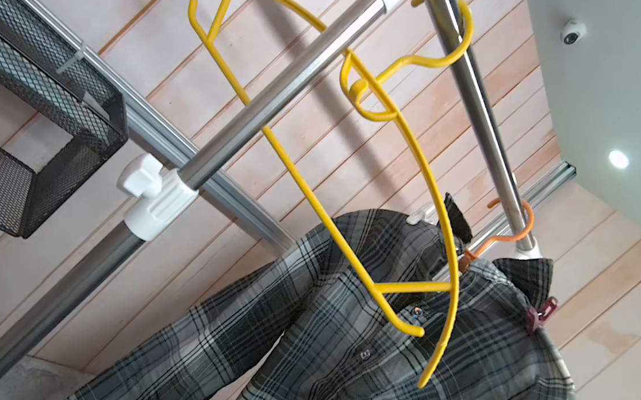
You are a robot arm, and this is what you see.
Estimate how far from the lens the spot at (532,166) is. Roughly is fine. About 83 cm from the camera.
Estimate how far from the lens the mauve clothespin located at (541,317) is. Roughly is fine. About 37 cm from the camera.
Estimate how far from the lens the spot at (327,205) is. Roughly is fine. About 67 cm from the camera.
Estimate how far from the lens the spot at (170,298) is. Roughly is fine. About 65 cm from the camera.
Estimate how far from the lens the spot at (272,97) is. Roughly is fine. About 27 cm from the camera.
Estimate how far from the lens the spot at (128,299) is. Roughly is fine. About 61 cm from the camera.
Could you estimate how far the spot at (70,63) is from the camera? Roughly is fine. Close to 38 cm.
